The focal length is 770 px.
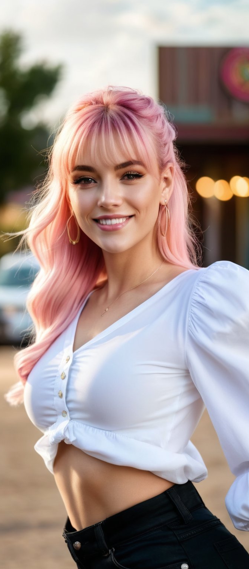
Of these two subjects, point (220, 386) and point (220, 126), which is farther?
point (220, 126)

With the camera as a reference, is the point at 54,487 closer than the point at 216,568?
No

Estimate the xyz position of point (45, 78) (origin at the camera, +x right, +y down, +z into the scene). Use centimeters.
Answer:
(-371, -972, 3622)

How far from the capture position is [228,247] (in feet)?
56.0

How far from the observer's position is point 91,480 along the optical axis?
6.93 ft

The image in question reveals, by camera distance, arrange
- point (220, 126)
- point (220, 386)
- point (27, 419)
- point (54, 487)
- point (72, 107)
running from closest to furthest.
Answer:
1. point (220, 386)
2. point (72, 107)
3. point (54, 487)
4. point (27, 419)
5. point (220, 126)

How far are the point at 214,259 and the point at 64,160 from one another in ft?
49.4

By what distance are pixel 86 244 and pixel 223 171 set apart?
46.4 ft

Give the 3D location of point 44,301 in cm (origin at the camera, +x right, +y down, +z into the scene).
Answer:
(-28, 6, 266)

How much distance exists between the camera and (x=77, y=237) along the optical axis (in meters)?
2.63

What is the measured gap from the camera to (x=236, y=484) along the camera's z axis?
6.54ft

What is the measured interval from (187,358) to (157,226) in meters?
0.55

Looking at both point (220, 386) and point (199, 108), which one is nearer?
point (220, 386)

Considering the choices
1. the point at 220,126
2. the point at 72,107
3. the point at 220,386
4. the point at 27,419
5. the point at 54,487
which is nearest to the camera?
the point at 220,386

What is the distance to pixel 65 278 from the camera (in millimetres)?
2674

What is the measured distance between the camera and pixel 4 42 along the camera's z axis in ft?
119

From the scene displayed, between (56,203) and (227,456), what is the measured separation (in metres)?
1.02

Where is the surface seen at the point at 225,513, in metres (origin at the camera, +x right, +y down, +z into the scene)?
(0.66, 1.51, 5.06)

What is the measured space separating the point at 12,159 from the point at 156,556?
115ft

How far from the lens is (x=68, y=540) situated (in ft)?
7.12

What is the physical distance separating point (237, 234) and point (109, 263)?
14.7m

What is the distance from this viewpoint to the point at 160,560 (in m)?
2.00

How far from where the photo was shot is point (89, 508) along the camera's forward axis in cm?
214
